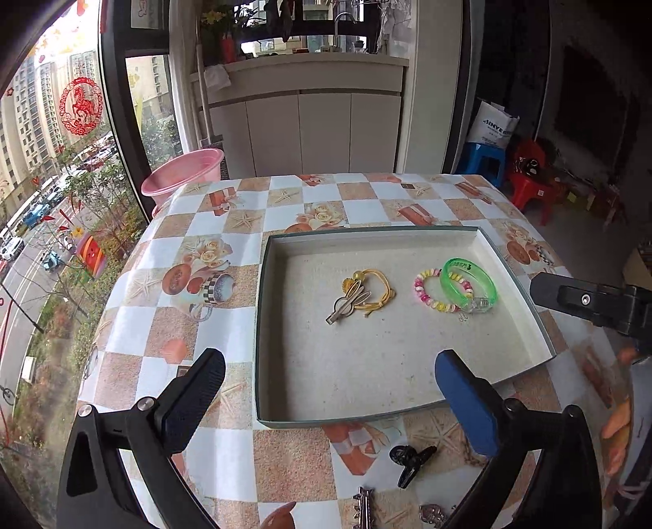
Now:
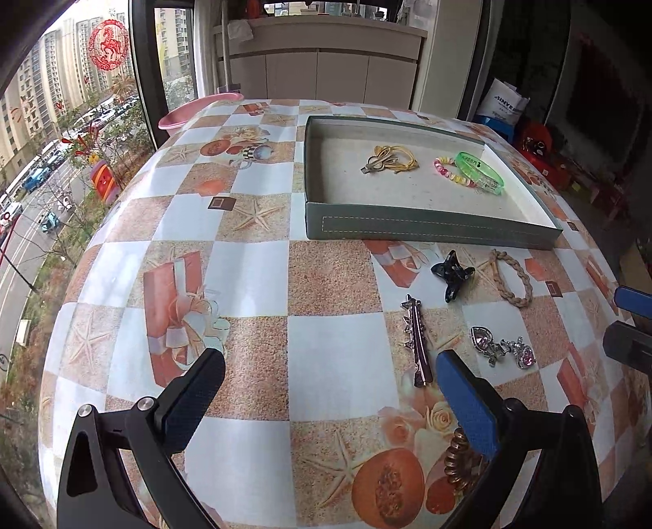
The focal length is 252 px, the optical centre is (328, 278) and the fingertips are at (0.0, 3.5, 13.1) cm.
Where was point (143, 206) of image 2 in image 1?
[118, 366]
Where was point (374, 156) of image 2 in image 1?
[342, 297]
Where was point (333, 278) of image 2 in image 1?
[294, 470]
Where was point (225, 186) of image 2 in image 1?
[188, 350]
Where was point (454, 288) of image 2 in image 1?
[409, 475]
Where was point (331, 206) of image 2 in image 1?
[282, 423]
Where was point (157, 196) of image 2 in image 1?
[128, 354]
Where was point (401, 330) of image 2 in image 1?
[351, 514]
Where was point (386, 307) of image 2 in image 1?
[341, 495]
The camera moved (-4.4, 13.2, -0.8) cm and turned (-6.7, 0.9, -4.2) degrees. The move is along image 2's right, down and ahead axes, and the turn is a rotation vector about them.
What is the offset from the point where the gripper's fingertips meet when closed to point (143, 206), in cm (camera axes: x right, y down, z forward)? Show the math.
Match in image 1: (118, 366)
Lens distortion: too large to triangulate
Depth by eye ≈ 20.4 cm
Right of the camera ≈ -19.5 cm
Down from the camera ≈ -7.5 cm
From the fingertips = (right, down, depth) − fingertips = (-19.5, -7.5, 20.4) − (0.0, 3.5, 13.1) = (-19.5, -11.0, 7.3) cm
Between the fingers? no
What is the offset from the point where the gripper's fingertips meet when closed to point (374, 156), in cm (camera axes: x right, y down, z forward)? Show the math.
Match in image 1: (342, 297)
Lens distortion: too large to triangulate
Depth by eye ≈ 26.6 cm
Right of the camera ≈ 5.3 cm
Down from the camera ≈ -14.2 cm
From the fingertips = (right, down, depth) − fingertips = (5.3, -14.2, 26.6) − (0.0, 3.5, 13.1) = (5.3, -17.7, 13.5) cm
Between the fingers? no
